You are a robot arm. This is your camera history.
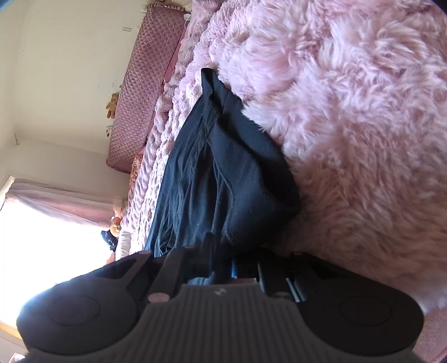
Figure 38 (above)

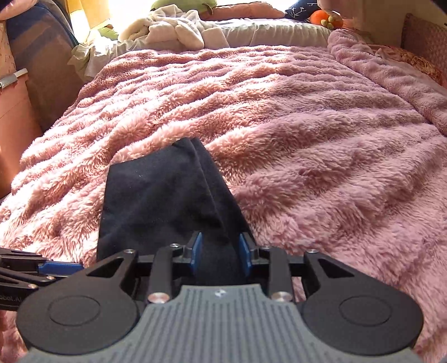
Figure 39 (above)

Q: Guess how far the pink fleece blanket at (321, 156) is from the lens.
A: Roughly 0.21 metres.
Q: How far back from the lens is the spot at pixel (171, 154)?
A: Roughly 0.24 metres.
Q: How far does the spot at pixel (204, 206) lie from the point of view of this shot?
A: Estimated at 0.18 metres.
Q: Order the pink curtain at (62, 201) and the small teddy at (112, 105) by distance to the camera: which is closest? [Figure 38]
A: The pink curtain is closest.
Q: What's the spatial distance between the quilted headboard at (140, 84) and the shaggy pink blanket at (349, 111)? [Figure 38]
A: About 2.17 metres apart.
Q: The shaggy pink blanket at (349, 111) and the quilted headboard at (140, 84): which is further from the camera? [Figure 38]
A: The quilted headboard is the more distant one.
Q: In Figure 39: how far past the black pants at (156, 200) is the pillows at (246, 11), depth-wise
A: Around 0.74 metres deeper.
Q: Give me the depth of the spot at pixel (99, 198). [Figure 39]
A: It's about 0.21 metres away.
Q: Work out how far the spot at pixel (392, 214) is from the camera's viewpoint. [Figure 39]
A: That's 0.15 metres.
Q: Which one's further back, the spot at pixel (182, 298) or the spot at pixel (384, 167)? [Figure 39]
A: The spot at pixel (384, 167) sits farther back.
